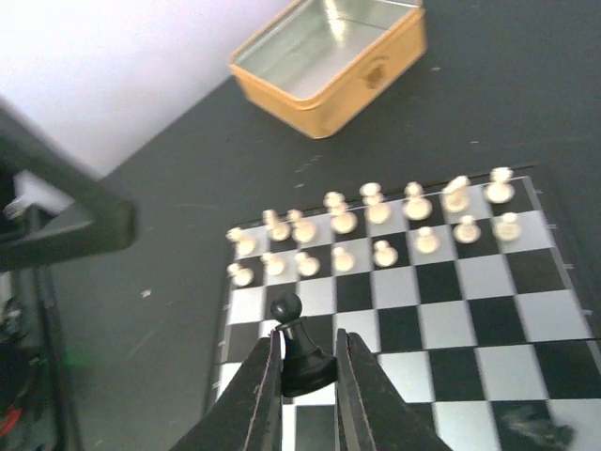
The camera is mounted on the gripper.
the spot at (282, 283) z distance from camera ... 31.7 cm
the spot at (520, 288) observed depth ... 24.5 cm
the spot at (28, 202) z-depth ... 58.1 cm
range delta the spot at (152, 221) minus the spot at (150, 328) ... 8.9 cm
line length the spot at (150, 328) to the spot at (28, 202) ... 38.4 cm
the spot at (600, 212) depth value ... 26.6 cm
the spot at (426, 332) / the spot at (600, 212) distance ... 15.7 cm
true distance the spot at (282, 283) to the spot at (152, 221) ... 22.1 cm
